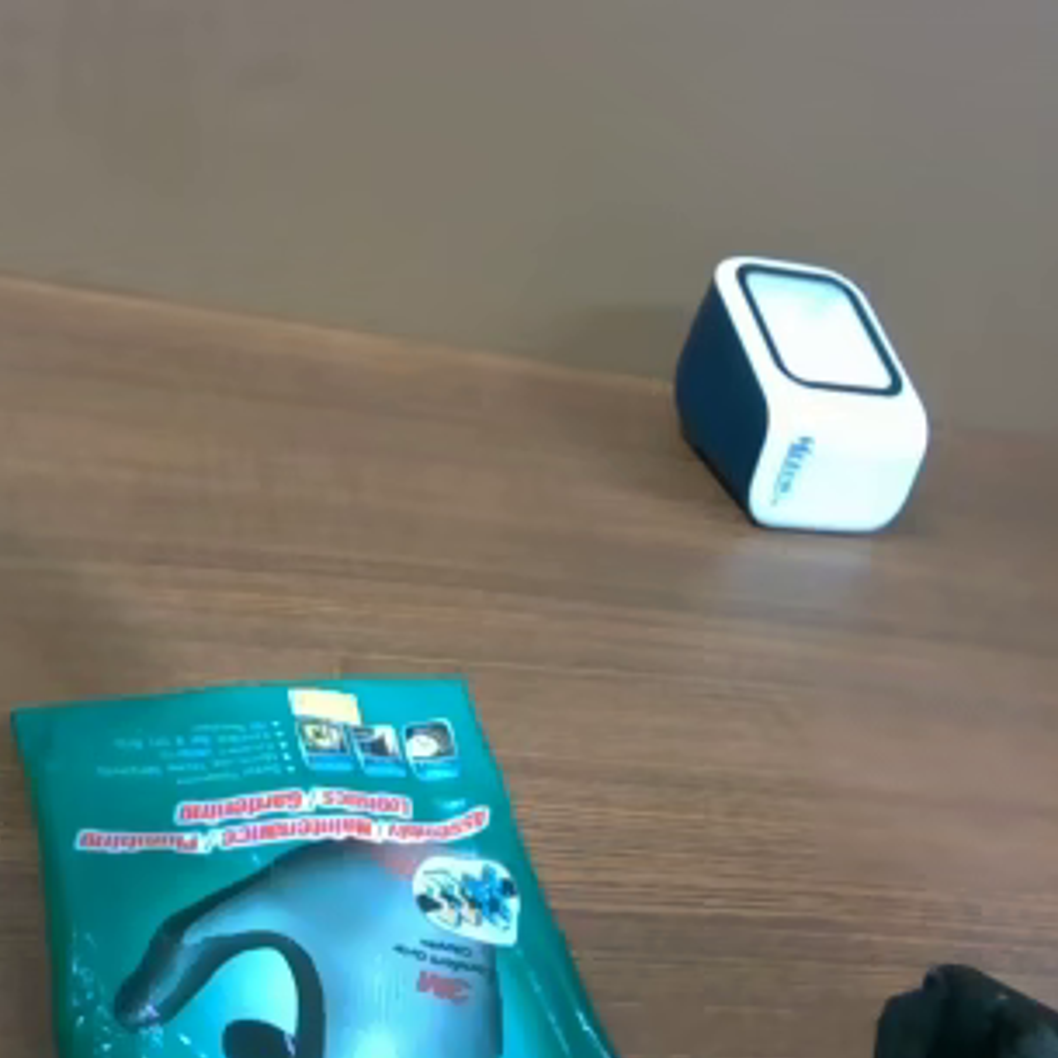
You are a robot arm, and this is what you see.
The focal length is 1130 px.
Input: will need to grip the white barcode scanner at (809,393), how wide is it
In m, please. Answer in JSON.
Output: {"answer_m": 0.115}
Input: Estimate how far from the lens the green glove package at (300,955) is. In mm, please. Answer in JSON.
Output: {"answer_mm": 268}
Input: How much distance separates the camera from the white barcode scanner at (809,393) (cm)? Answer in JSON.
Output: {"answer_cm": 50.8}
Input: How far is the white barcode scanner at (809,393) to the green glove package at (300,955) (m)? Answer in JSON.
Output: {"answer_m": 0.371}
